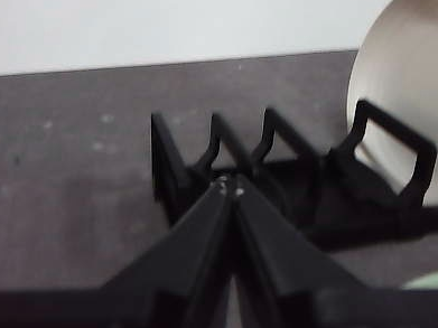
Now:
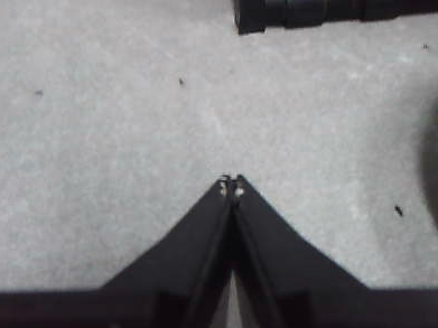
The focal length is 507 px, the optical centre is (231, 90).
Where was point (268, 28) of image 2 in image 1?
hidden
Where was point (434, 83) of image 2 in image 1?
hidden
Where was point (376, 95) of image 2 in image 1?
out of view
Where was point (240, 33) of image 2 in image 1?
hidden
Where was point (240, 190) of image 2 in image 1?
on the gripper
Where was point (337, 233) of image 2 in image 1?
out of view
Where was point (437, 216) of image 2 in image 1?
out of view
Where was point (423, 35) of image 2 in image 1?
hidden
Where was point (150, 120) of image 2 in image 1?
out of view
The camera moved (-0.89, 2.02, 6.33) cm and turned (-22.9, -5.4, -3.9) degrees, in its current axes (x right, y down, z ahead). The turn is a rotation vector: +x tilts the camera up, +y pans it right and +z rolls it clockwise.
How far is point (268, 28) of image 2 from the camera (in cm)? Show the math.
Match in image 1: hidden, so can't triangulate
Depth by eye ≈ 31.0 cm
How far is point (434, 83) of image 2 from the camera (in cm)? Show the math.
Match in image 1: hidden, so can't triangulate
Depth by eye ≈ 27.9 cm
